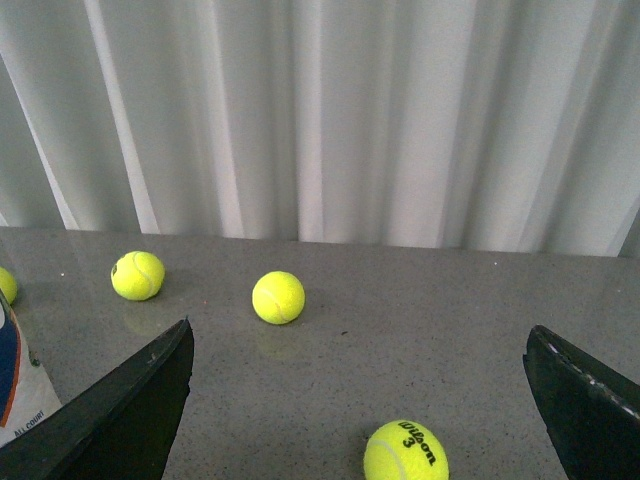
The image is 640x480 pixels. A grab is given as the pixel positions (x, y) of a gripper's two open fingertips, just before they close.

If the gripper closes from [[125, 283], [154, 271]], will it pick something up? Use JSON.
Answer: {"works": false, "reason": "too_narrow"}

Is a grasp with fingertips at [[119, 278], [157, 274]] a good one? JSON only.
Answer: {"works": false, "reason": "too_narrow"}

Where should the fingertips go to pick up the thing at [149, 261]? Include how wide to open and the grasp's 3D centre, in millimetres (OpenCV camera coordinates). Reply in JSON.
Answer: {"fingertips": [[109, 289], [168, 266]], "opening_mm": 86, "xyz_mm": [-256, 46, 563]}

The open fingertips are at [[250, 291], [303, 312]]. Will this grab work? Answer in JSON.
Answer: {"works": true}

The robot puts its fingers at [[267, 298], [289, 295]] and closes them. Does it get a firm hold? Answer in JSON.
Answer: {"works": false, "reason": "too_narrow"}

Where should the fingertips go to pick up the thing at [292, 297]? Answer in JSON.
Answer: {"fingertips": [[244, 301], [313, 297]]}

